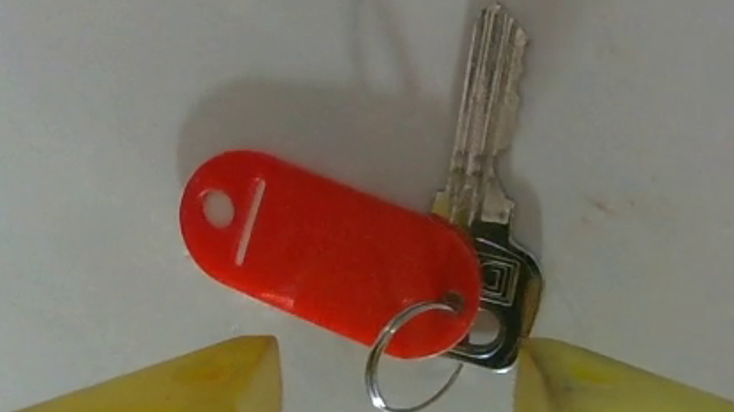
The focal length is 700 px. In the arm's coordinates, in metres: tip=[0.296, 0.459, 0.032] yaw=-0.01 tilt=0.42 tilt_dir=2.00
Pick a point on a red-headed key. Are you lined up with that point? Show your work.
Red-headed key: at (329, 254)
Where the gripper would land: (411, 340)
Error right in the picture: about -0.012 m
Error up in the picture: about 0.012 m
Picture right, in the arm's axes = (cos(yaw), sin(yaw)) = (cos(-0.01), sin(-0.01)) = (1.000, -0.010)
Picture up, in the arm's axes = (-sin(yaw), cos(yaw)) = (0.010, 1.000)
Move = error right * picture right + error up * picture up = -0.012 * (1.000, -0.010) + 0.012 * (0.010, 1.000) = (-0.012, 0.012) m
New position = tip + move = (0.296, 0.459) + (-0.012, 0.012) = (0.284, 0.471) m
Length of the move = sqrt((-0.012)^2 + 0.012^2) = 0.017 m
Lined up (within 0.02 m)? 0.017 < 0.02, so yes
